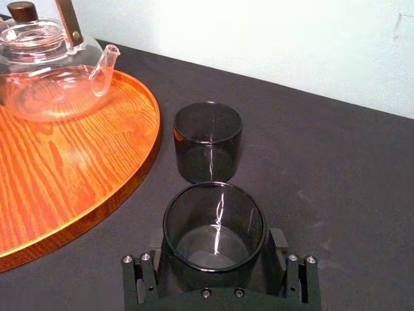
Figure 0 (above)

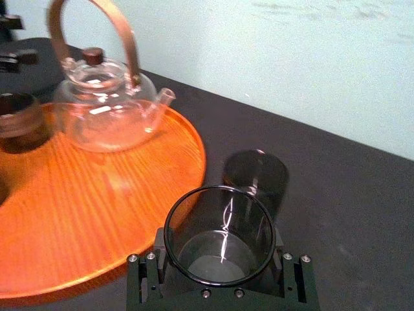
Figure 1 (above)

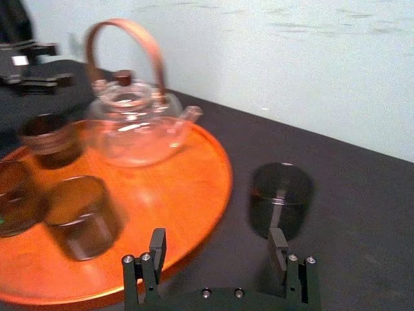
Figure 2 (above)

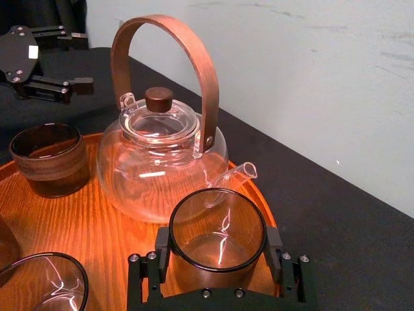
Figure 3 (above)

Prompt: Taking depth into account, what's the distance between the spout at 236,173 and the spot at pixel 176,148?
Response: 0.060 m

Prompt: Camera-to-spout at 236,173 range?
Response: 0.225 m

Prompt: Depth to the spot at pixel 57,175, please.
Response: 0.269 m

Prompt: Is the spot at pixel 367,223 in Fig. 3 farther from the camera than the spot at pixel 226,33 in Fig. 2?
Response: no

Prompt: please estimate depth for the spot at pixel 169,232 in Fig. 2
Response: 0.281 m

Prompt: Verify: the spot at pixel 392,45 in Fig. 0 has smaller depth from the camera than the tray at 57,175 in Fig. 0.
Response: no

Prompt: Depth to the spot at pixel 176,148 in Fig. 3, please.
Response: 0.237 m

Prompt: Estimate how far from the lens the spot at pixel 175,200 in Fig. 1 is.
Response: 0.289 m

